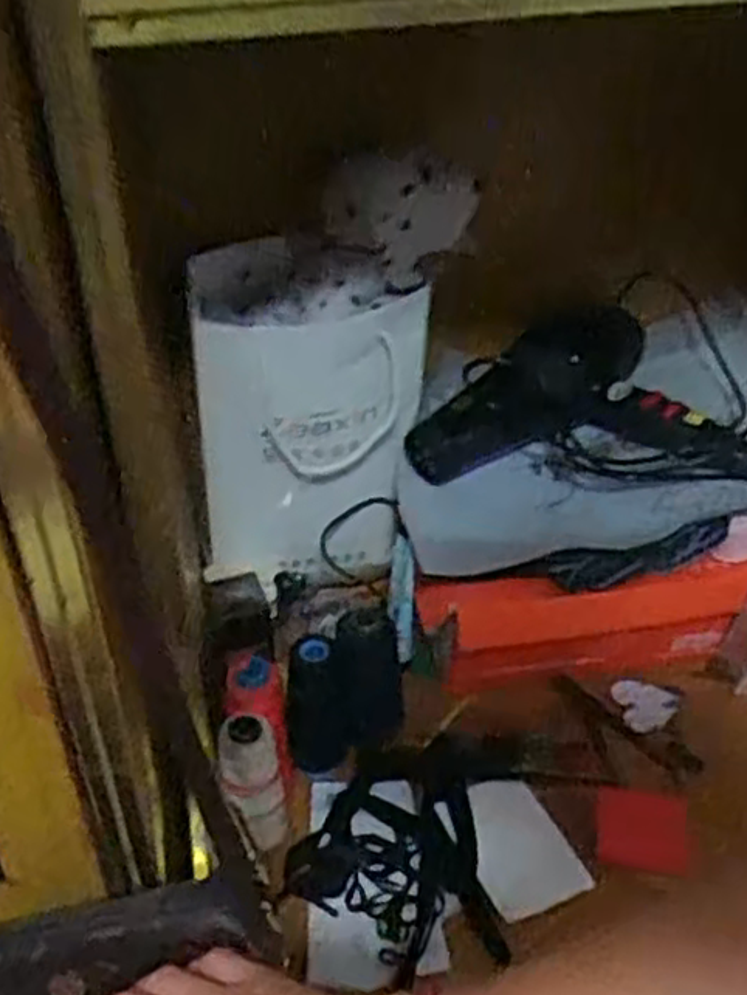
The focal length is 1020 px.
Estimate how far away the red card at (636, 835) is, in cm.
73.1
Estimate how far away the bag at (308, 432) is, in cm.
83.0
